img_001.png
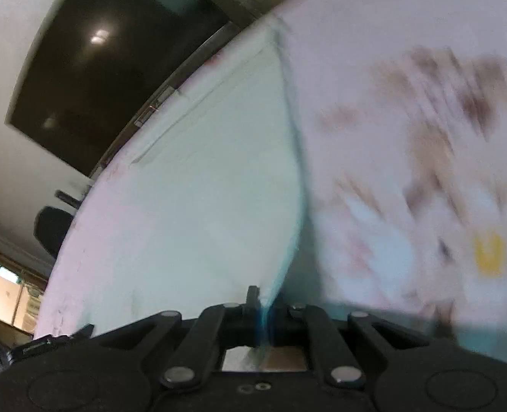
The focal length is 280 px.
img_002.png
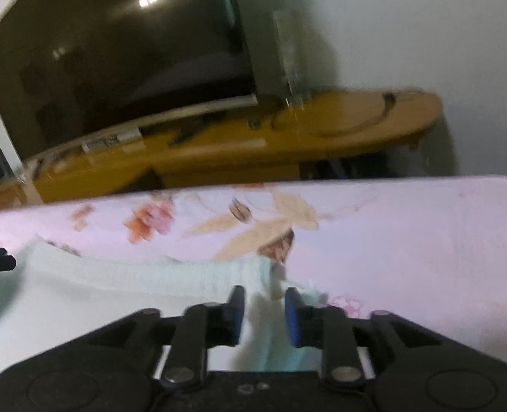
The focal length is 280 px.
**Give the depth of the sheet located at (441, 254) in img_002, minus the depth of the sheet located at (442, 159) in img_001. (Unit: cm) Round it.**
3 centimeters

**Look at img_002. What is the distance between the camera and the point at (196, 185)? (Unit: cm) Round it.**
about 63 centimeters

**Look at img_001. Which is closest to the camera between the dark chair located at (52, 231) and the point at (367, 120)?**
the point at (367, 120)

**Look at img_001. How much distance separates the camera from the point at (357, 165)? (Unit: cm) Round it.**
about 18 centimeters

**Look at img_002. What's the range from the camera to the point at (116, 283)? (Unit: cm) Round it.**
about 21 centimeters

